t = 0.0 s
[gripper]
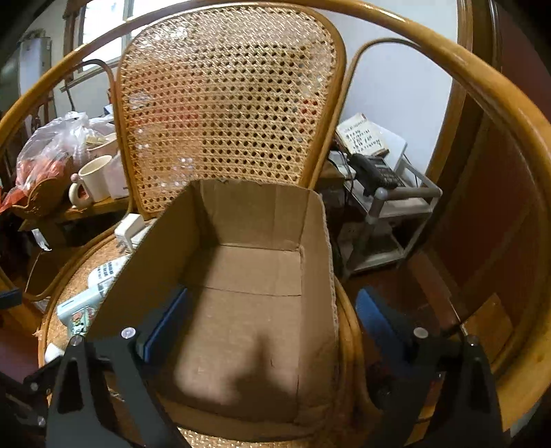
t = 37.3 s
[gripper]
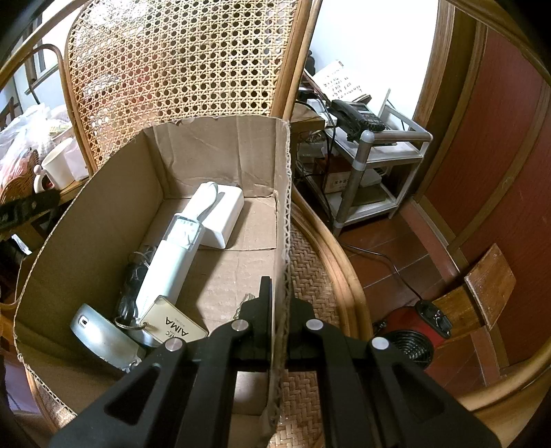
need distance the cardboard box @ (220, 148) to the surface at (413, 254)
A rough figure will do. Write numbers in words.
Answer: eighty-four centimetres
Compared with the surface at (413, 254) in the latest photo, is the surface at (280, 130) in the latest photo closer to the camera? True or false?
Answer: true
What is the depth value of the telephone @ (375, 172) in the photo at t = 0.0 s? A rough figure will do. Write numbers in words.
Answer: fifty-seven centimetres
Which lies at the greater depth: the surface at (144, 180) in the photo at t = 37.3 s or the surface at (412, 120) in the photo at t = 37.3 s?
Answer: the surface at (412, 120) in the photo at t = 37.3 s
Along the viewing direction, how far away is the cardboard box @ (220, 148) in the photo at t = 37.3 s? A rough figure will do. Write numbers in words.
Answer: twenty-one centimetres
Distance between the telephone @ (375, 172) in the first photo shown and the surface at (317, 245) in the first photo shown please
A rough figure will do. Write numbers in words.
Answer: forty-eight centimetres
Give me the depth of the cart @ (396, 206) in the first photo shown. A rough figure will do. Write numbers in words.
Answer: fifty-nine centimetres
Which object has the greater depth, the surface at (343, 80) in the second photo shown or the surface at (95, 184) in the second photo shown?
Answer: the surface at (343, 80) in the second photo shown
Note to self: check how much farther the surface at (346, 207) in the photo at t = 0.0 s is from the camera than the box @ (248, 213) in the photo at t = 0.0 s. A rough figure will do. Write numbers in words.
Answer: forty-seven centimetres
